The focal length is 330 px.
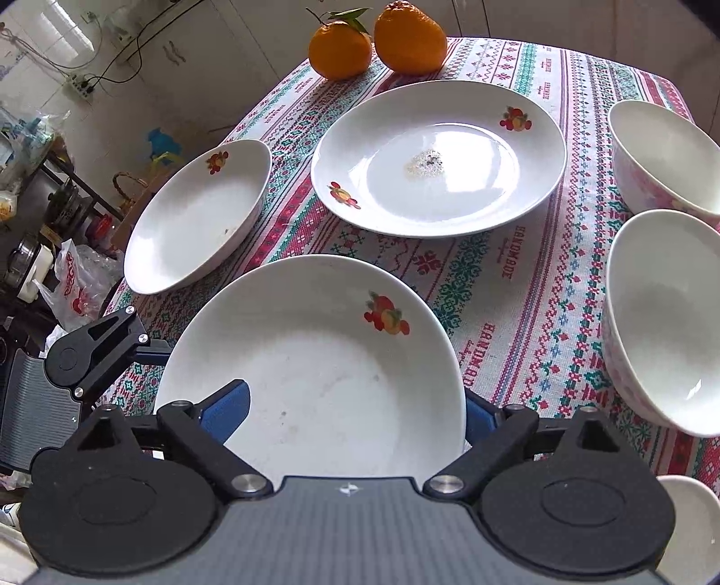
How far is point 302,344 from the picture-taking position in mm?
199

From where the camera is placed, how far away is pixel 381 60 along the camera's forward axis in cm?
30.1

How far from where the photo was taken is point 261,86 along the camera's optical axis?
1184 millimetres

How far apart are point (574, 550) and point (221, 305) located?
0.691 ft

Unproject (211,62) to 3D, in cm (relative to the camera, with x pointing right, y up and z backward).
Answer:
(-60.3, 108.7, -109.0)

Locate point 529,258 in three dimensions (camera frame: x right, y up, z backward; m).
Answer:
(0.108, 0.030, -0.179)

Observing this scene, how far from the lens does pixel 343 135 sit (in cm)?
25.0

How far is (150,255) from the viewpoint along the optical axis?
0.300 m

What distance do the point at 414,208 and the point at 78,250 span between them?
1.225 meters

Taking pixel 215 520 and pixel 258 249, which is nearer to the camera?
pixel 215 520

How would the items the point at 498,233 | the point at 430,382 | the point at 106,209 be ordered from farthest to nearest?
the point at 106,209, the point at 498,233, the point at 430,382

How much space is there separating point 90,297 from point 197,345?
3.646 feet

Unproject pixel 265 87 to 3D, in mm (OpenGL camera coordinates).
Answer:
(-359, 953, -1187)

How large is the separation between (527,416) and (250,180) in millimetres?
299

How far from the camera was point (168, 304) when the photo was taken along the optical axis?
27.6 centimetres

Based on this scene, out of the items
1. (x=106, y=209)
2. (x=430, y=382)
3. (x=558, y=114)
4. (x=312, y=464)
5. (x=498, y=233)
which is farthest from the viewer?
(x=106, y=209)

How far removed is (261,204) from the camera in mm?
248

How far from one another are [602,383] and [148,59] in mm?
1965

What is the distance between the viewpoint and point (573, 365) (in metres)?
0.143

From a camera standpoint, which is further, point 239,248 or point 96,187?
point 96,187

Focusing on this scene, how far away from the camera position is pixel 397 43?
26.9 centimetres

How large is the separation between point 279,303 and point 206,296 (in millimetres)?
95

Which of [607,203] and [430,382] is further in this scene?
[607,203]
